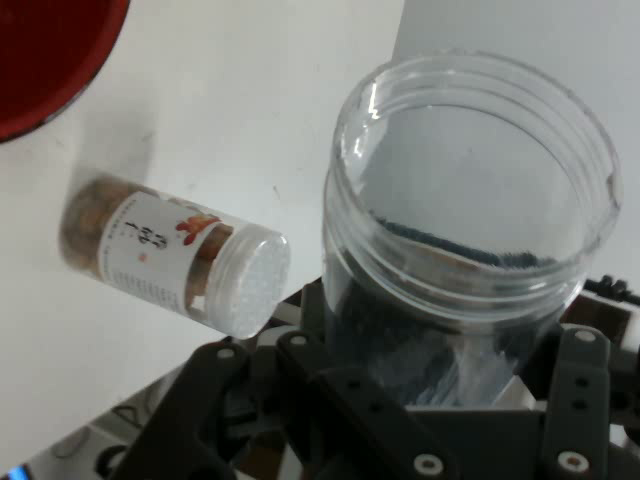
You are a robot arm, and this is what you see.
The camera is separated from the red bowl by 26 cm.
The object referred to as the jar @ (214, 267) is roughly 13 cm long.
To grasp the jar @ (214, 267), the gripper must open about 6 cm.
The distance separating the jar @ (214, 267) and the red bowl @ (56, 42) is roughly 13 cm.
